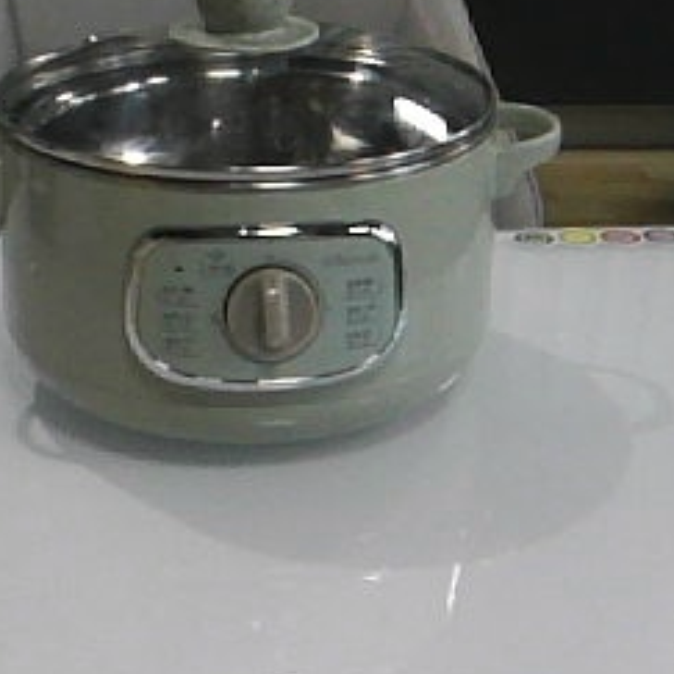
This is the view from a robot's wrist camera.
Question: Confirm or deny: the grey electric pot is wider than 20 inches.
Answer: No

